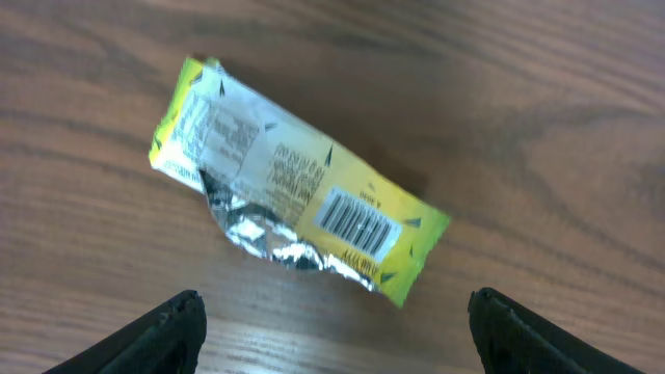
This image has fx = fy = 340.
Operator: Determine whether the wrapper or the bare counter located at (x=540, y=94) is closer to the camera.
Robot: the wrapper
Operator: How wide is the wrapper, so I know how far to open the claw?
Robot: 5.6 centimetres
